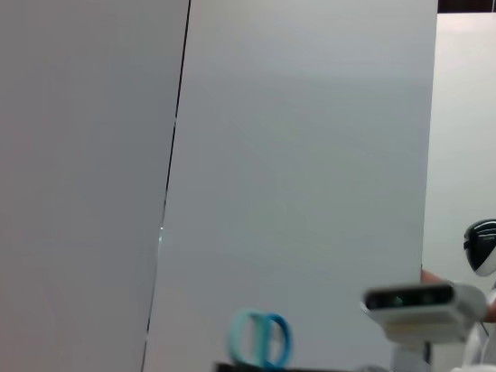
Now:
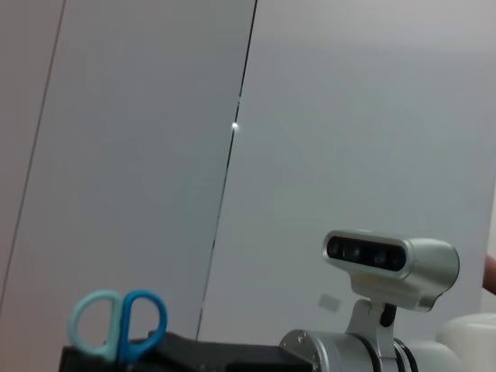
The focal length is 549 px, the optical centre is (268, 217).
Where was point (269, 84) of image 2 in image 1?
[203, 118]
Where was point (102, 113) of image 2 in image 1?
[26, 159]
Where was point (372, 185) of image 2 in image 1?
[310, 213]
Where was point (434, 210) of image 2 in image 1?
[371, 235]
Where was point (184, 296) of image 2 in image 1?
[127, 339]
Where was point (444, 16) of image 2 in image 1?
[367, 48]
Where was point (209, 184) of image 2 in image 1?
[147, 222]
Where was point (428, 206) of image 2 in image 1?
[365, 231]
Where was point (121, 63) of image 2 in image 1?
[45, 108]
